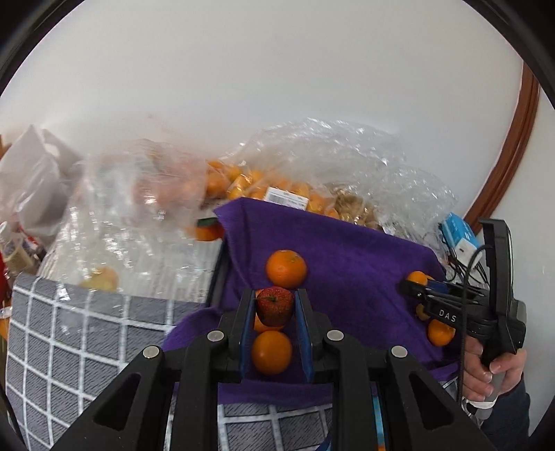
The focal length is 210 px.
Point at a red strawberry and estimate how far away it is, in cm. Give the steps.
Position in the image: (275, 309)
Edge pixels: (275, 286), (275, 328)
Size in the image = 328 - 286 = 42 px
Actual size ≈ 2.4 cm
Depth = focal length * actual size / size in the image = 210 * 2.4 / 42 = 12.0 cm
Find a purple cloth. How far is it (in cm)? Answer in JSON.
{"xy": [347, 250], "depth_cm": 28.0}
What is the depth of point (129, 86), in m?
0.224
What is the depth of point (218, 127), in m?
0.309
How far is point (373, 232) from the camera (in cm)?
28.1
